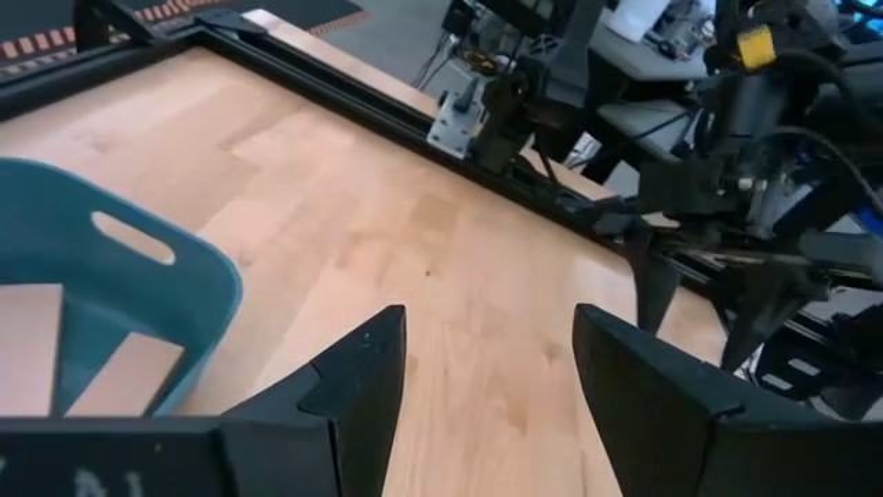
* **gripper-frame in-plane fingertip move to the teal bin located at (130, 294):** Left 0.191 m / down 0.053 m.
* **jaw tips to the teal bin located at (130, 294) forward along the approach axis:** 0.133 m.
